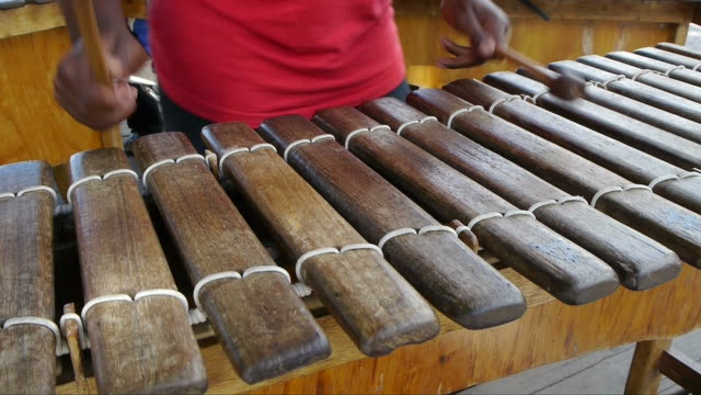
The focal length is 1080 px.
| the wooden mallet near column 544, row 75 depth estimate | 128.2 centimeters |
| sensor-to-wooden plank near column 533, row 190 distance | 104.2 centimeters |
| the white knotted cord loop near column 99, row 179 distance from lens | 104.6 centimeters |
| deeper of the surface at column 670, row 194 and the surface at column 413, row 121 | the surface at column 413, row 121 |
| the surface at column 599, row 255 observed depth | 95.0 centimeters |
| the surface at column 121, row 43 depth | 110.1 centimeters |
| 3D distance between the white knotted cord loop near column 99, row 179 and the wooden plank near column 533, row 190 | 42.1 centimeters |
